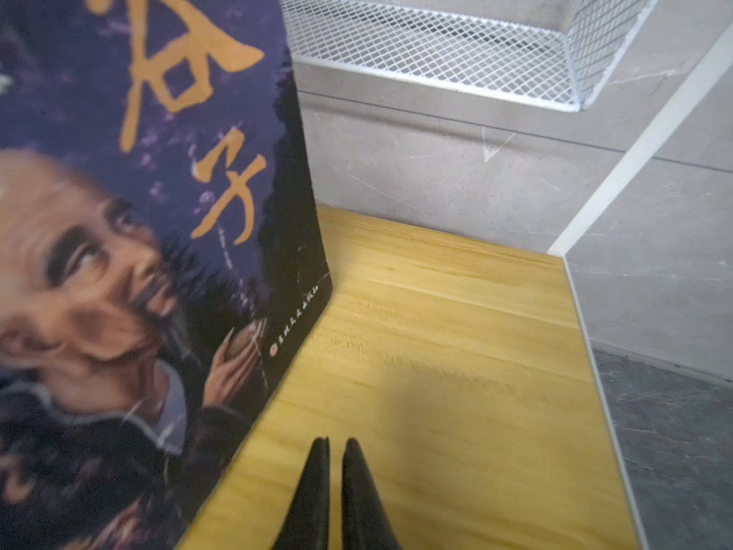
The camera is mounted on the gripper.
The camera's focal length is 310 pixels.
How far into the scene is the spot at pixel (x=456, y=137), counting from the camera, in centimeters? It's roughly 32.7 cm from the lens.
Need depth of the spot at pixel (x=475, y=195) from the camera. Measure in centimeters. Around 36.5 cm.
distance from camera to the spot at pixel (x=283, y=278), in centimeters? Around 13.6 cm.
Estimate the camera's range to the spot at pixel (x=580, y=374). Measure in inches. Roughly 6.8 in.
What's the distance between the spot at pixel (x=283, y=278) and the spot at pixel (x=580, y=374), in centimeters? ~16.0 cm
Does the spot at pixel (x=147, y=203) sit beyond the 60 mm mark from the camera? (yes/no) yes
